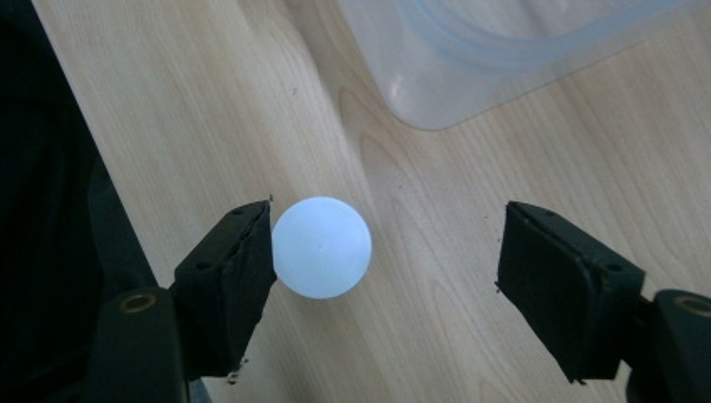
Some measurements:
How far away does the spot at (294, 145) sit from the point where this was shot?
Answer: Approximately 0.198 meters.
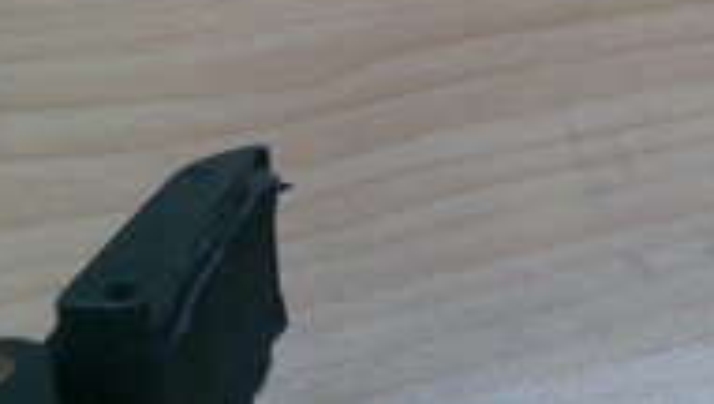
How far away does the spot at (13, 207) sit from the point where this was shot?
Answer: Approximately 0.165 meters.
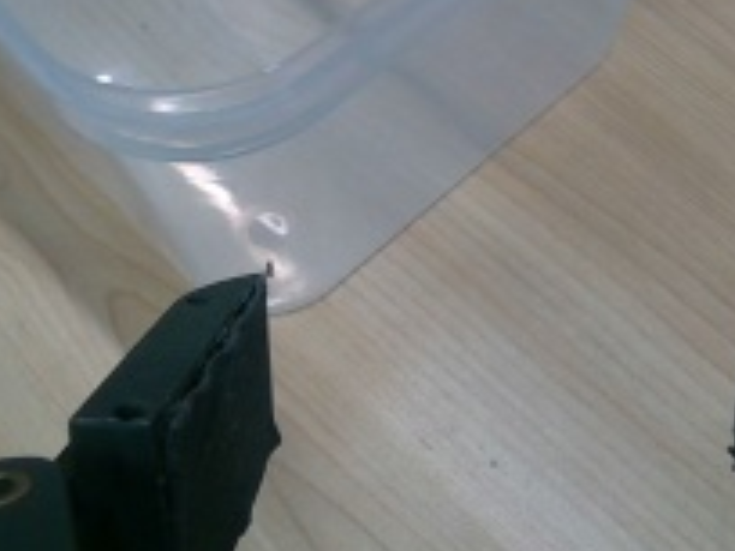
How far away does the spot at (661, 217) sit from the point where this was shot?
Answer: Approximately 0.239 meters.
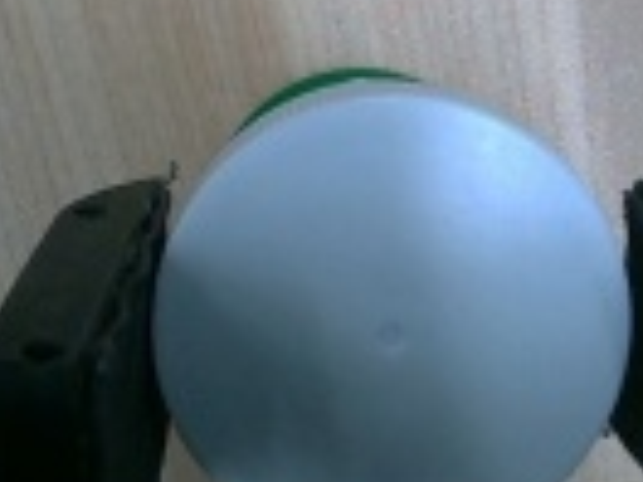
How far away does the spot at (333, 158) sit from the point where this was shot?
Answer: Approximately 0.080 meters.
